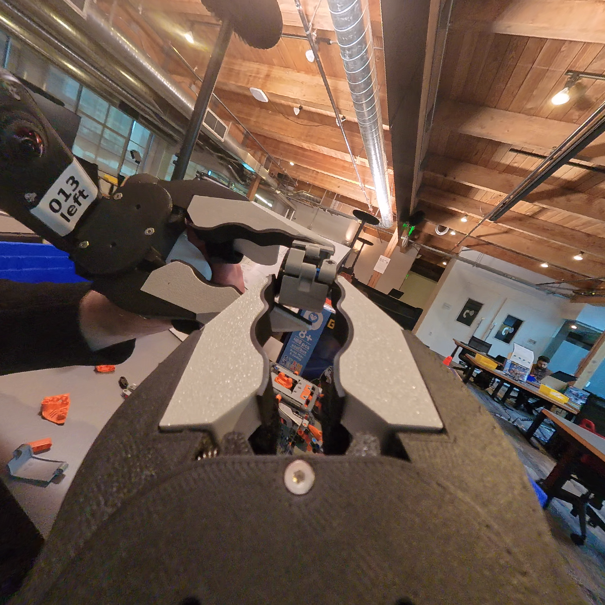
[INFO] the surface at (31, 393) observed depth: 327 millimeters.
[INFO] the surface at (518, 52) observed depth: 2262 millimeters.
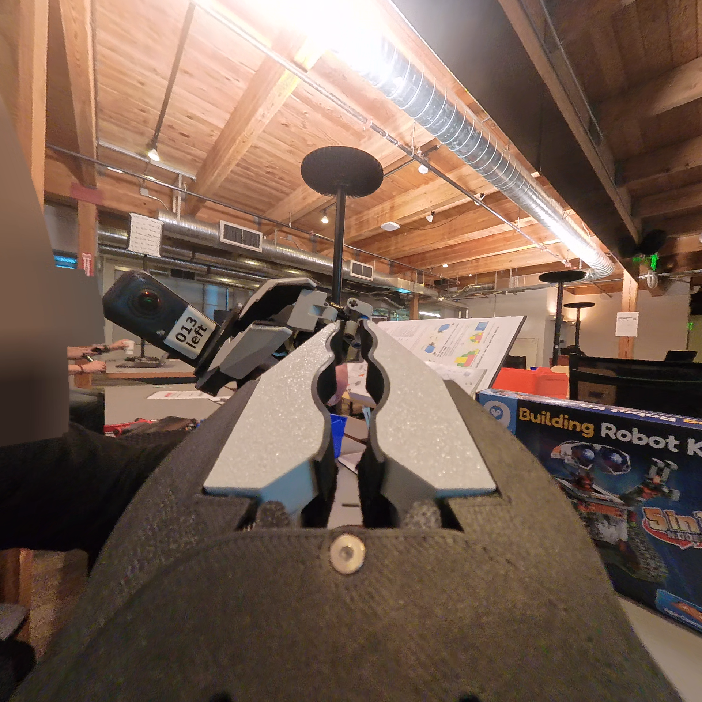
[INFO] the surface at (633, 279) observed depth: 4838 millimeters.
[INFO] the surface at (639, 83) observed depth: 2552 millimeters.
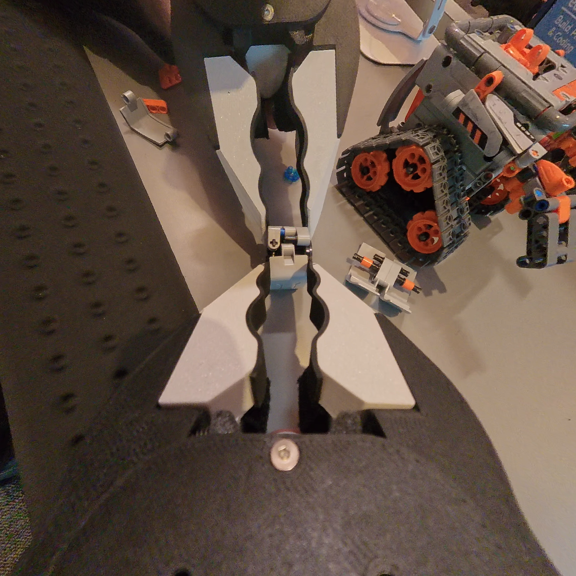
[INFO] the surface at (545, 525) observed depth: 165 millimeters.
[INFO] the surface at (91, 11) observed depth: 257 millimeters.
